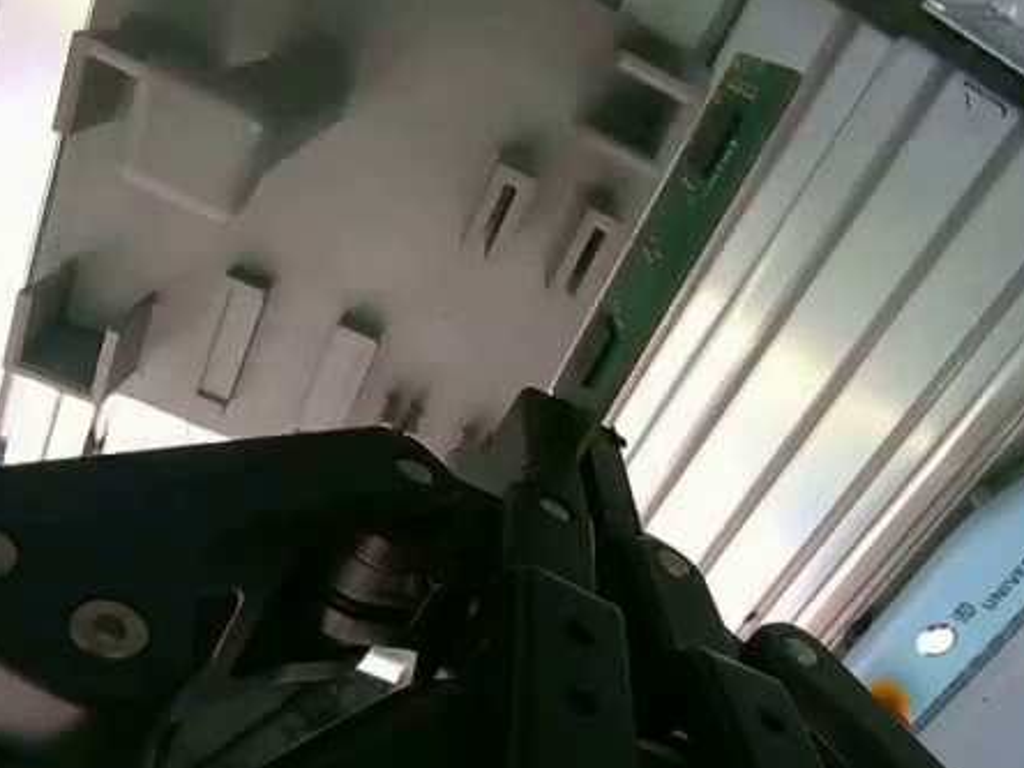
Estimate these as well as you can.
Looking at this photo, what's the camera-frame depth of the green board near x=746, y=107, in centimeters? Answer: 15.2 centimeters.
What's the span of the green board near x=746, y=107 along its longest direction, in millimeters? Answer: 64 millimeters.
